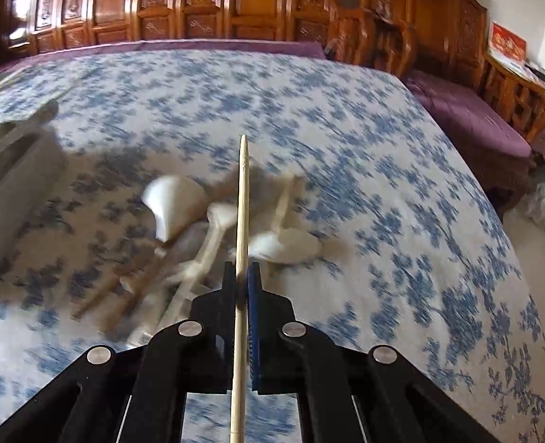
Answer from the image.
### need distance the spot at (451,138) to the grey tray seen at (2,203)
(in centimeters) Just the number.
99

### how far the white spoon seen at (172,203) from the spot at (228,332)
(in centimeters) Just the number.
16

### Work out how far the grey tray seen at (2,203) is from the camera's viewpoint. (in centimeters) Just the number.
17

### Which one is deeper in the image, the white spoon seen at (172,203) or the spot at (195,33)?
spot at (195,33)

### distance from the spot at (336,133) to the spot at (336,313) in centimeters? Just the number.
25

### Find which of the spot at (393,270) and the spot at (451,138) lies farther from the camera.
spot at (451,138)

